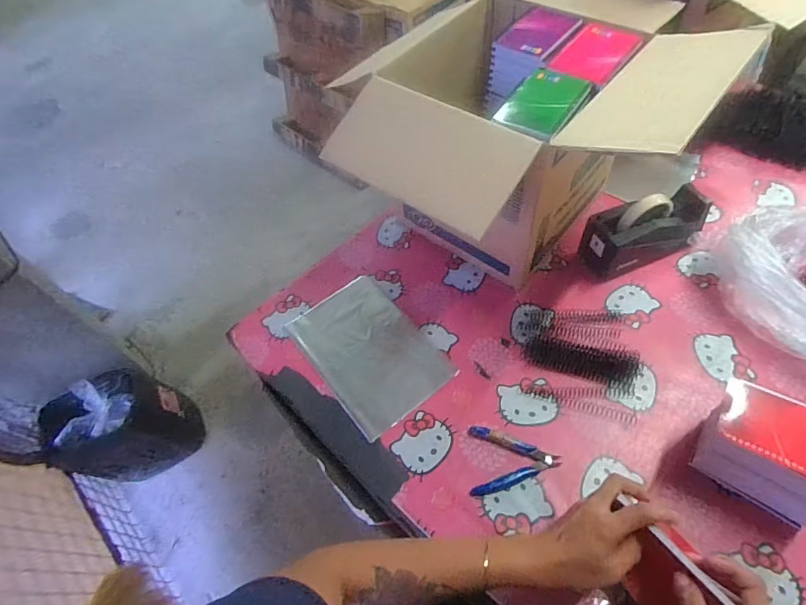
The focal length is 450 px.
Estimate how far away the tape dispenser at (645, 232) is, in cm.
75.4
